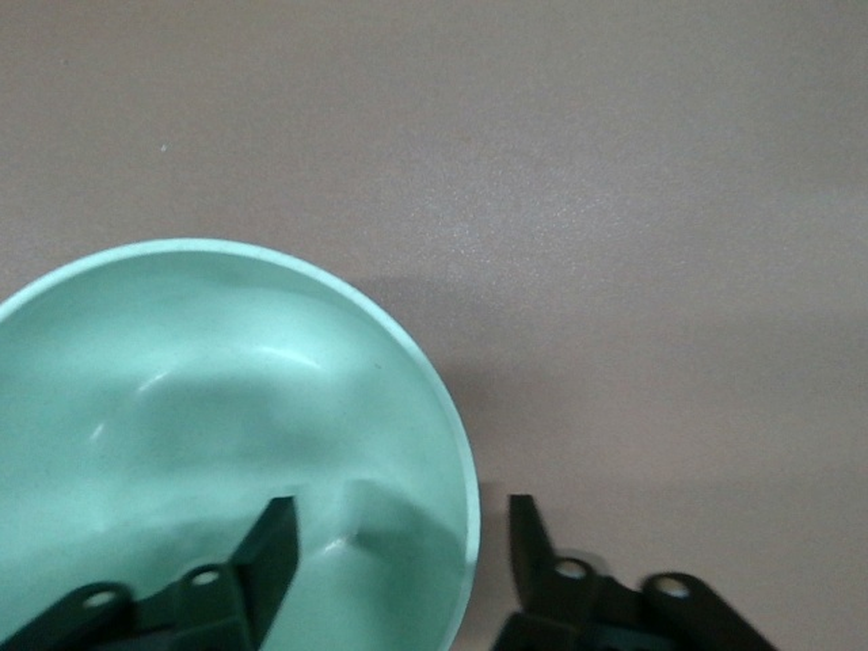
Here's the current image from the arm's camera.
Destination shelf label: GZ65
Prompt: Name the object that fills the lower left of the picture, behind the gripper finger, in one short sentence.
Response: It is a light green bowl.

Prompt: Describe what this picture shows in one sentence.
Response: A mint-green bowl sits on a plain grey-brown surface, with two black gripper fingers reaching in from the bottom edge.

Prompt: I need the offset from my fingertips to the green bowl seen at (205, 408) along my own left/right, up/down and forward/back axes.
Response: 0.06 metres left, 0.03 metres up, 0.00 metres forward

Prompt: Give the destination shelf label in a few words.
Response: GZ65

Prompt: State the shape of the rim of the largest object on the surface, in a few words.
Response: Round, like a circle

